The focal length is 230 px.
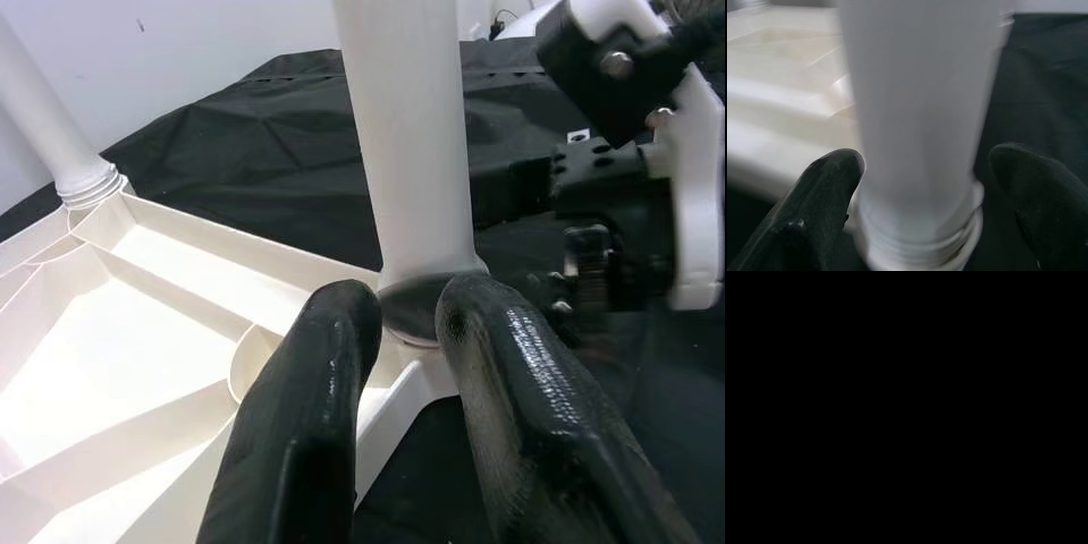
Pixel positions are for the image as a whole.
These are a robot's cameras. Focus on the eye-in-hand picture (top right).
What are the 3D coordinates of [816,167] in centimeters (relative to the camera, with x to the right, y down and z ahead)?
(-3.0, 1.1, 7.5)

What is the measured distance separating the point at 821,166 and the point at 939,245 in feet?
0.178

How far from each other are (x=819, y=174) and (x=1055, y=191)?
70mm

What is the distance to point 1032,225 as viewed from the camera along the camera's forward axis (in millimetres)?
73

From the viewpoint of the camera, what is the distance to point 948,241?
3.57 inches

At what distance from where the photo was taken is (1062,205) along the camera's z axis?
0.203ft

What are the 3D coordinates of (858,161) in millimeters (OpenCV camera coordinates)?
(-19, 11, 88)

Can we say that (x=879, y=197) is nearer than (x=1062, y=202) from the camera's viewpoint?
No

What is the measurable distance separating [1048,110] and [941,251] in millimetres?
157

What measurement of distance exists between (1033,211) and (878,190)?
0.055m

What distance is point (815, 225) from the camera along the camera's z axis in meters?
0.061

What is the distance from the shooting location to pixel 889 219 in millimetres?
92

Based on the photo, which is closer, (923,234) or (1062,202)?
(1062,202)

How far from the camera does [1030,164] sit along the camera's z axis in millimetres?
74

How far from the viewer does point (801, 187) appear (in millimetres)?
65

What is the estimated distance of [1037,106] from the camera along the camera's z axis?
19.3cm
